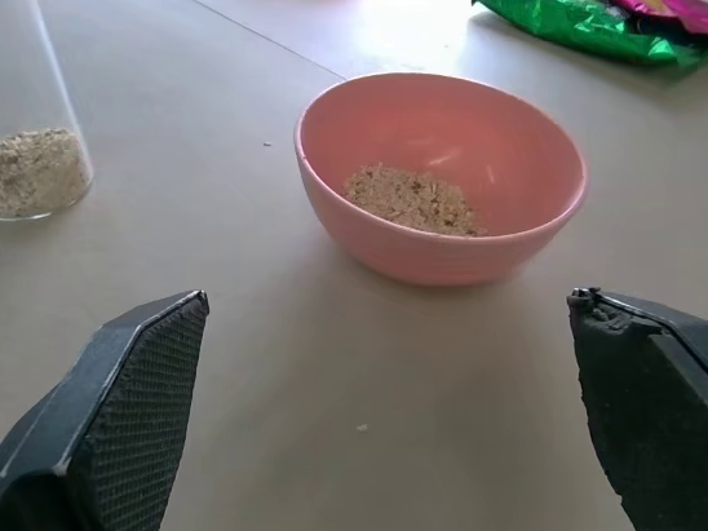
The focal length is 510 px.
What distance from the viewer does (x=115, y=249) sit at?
244 millimetres

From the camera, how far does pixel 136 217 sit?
26.0 centimetres

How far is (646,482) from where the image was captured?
74 millimetres

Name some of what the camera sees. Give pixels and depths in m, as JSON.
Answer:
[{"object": "little oatmeal", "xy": [23, 168], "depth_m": 0.246}, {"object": "bowl", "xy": [436, 252], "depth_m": 0.191}]

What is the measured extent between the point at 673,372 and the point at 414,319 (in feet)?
0.524

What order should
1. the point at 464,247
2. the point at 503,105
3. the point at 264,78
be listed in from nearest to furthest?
the point at 464,247 < the point at 503,105 < the point at 264,78

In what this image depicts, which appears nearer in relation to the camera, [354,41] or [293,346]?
[293,346]

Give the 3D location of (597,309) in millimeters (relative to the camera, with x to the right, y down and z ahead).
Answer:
(43, 8, 90)

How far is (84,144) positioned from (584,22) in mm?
401

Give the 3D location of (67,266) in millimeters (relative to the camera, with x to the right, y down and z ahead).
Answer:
(-133, 1, 234)

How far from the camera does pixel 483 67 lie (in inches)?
16.35

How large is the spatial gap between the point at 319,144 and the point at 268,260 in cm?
6.1

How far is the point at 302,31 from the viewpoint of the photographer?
440 millimetres

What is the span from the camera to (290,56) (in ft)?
1.329

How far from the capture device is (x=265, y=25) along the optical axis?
442 mm

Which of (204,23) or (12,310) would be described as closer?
(12,310)

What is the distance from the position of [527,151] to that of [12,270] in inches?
9.88

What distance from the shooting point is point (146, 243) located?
248mm
